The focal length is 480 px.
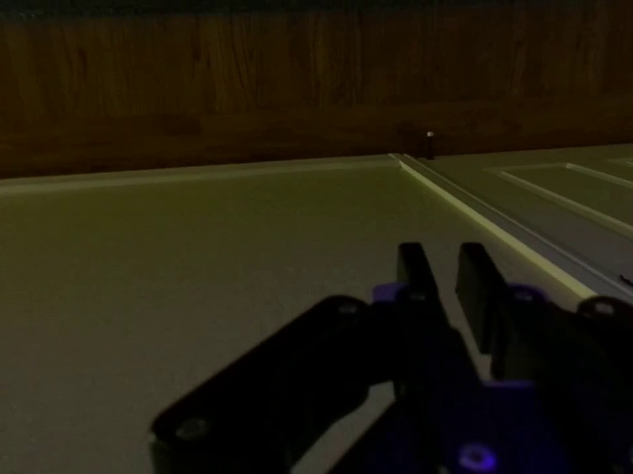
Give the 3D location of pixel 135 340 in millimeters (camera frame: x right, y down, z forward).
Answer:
(-184, 106, 512)

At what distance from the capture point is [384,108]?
4.422 feet

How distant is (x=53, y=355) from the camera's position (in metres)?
0.496

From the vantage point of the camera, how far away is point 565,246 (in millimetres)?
667

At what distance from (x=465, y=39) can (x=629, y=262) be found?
35.83 inches

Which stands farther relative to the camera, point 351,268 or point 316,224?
point 316,224

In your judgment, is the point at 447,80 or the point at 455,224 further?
the point at 447,80

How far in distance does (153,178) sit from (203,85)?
0.276 m

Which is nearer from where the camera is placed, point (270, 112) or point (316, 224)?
point (316, 224)

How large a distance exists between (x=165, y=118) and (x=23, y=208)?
1.334 feet

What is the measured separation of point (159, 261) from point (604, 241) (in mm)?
654

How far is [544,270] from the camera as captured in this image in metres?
0.602

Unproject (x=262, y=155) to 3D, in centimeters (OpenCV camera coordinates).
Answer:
(-14.6, -22.6, 135.7)

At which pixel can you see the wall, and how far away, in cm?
[131, 297], 61.5 cm

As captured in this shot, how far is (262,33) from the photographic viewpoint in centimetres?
126.6

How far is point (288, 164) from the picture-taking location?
1.310 metres

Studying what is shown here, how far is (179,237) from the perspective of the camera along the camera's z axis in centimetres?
82.4

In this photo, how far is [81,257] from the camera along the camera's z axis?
76.2 centimetres
